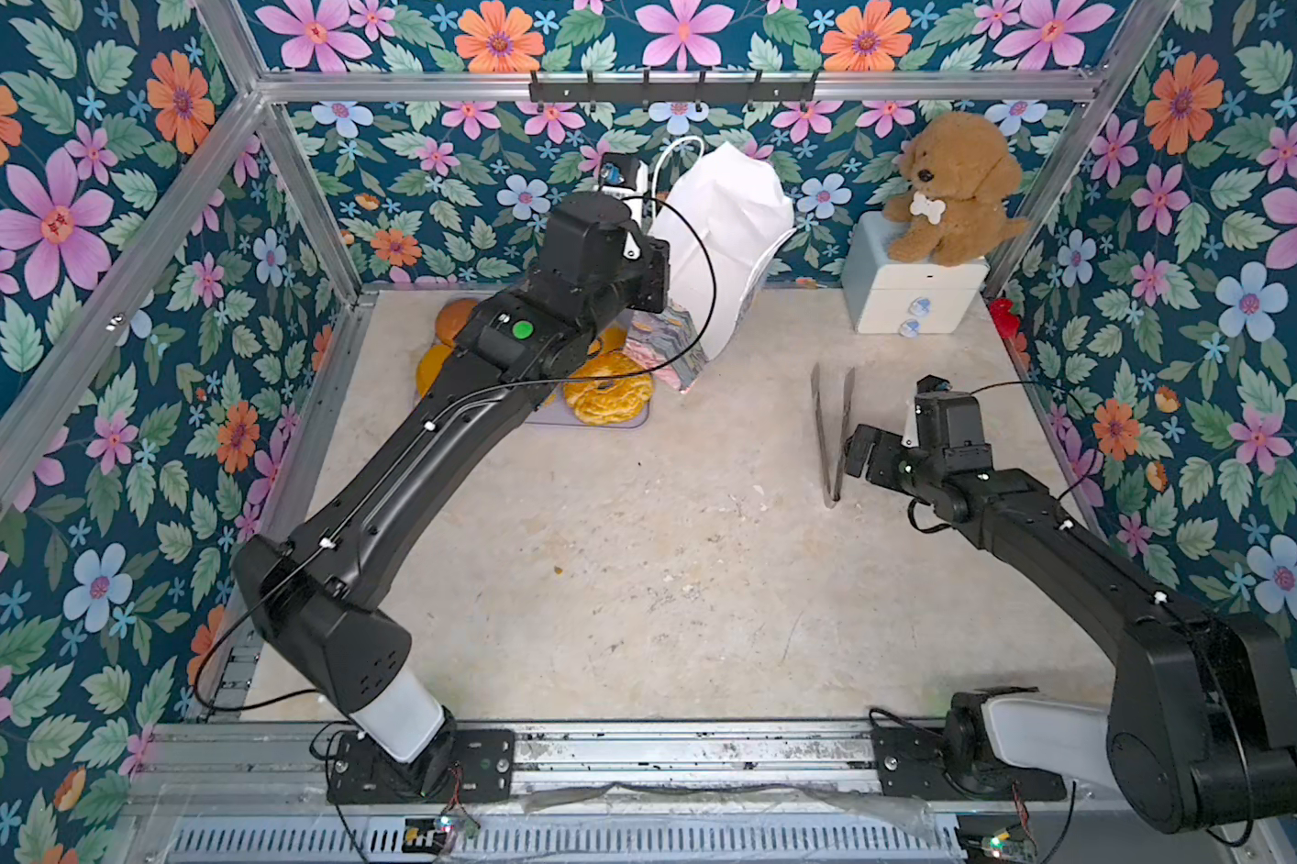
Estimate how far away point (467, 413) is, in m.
0.472
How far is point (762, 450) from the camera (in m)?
1.015
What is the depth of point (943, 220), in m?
0.975
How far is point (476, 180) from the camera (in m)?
1.096
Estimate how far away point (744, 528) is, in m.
0.938
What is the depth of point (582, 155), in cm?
106.7
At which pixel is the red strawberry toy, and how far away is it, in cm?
(1002, 315), 119.9 cm
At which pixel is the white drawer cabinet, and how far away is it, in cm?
(886, 295), 108.5 cm
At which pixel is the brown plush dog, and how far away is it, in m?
(961, 192), 0.931 m
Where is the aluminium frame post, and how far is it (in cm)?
(1053, 220), 109.2 cm
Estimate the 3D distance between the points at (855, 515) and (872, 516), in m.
0.023
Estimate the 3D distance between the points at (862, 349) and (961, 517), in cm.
52.4
